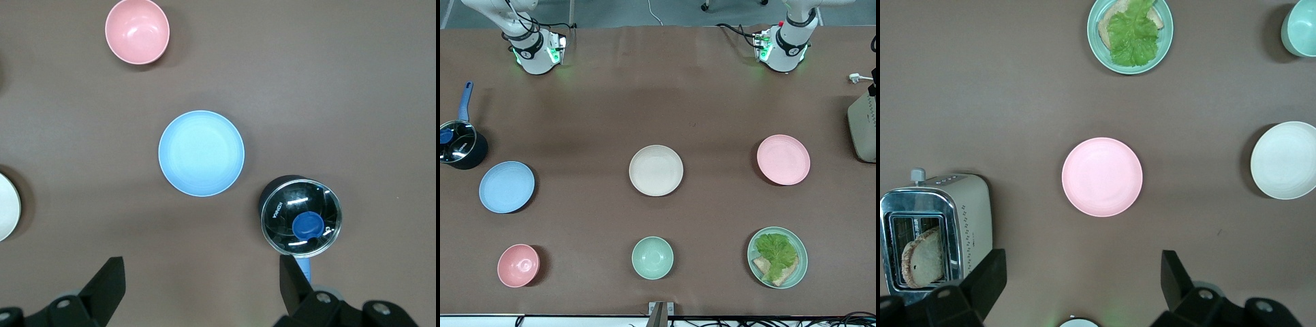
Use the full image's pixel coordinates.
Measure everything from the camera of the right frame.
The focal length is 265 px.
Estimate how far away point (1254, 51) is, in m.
0.64
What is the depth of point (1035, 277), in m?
0.71
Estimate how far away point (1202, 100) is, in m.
0.65
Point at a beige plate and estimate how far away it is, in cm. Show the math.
Location: (1285, 160)
Edge pixels: (1282, 122), (1282, 198)
Apparent size = 198 - 122 = 76 px
Real size ~ 19.1 cm
Depth = focal length * real size / apparent size = 265 * 19.1 / 76 = 66.6 cm
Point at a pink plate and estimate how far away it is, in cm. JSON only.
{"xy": [1103, 176], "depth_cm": 67.1}
